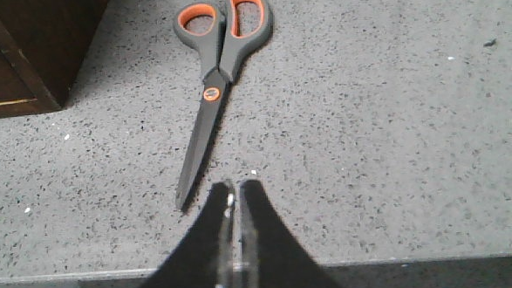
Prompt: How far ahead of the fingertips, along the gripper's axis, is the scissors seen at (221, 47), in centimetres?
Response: 21.0 cm

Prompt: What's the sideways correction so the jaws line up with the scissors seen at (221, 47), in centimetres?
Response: 0.8 cm to the left

